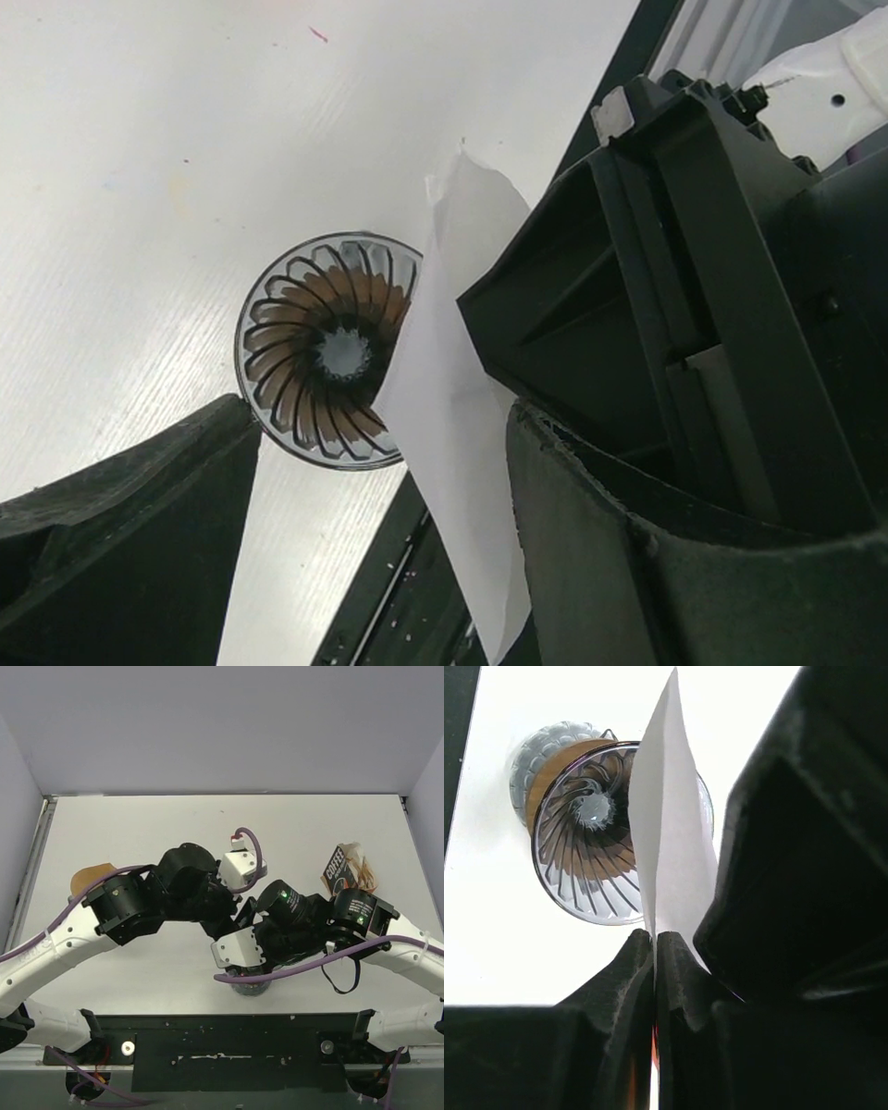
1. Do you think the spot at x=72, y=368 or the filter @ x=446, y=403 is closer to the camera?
The filter @ x=446, y=403
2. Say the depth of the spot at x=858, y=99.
About 32.0 cm
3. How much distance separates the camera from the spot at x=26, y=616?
About 5.7 cm
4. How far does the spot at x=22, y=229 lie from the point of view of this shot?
About 38.4 cm
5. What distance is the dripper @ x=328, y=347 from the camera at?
About 34.3 cm
